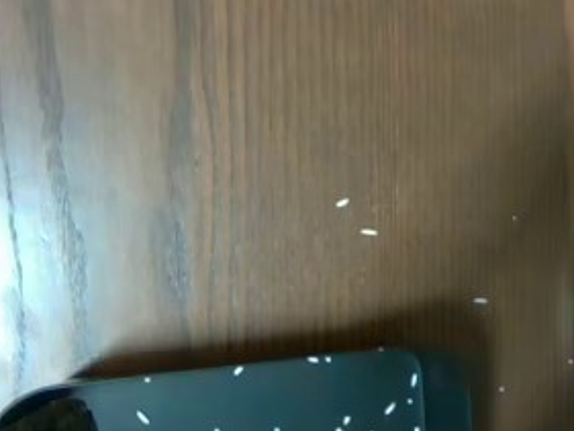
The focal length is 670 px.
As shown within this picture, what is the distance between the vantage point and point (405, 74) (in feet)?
1.037

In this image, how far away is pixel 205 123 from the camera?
1.009 ft

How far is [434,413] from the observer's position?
317 mm

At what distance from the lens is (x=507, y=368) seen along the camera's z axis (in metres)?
0.323

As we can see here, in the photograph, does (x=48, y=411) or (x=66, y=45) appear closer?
(x=48, y=411)

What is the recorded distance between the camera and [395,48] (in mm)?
315

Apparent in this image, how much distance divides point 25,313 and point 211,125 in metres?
0.111

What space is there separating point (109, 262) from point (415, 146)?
0.487ft

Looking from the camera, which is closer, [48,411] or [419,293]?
[48,411]

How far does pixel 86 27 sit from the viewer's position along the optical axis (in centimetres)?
30.2

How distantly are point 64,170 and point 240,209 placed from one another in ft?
0.247

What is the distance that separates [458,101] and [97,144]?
0.168 m

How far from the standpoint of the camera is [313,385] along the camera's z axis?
1.021 feet

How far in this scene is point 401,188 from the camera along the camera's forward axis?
0.317m

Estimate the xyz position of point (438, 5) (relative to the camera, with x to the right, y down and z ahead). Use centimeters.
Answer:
(7.4, -10.4, 31.6)

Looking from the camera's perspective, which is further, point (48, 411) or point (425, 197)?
point (425, 197)

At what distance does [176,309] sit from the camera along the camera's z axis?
0.308 metres

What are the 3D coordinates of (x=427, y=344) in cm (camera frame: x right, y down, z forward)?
(6.9, 6.3, 31.9)

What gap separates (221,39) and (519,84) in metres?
0.148

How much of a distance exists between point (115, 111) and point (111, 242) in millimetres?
57

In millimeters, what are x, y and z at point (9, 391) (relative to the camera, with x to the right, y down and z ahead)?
(-114, 73, 303)
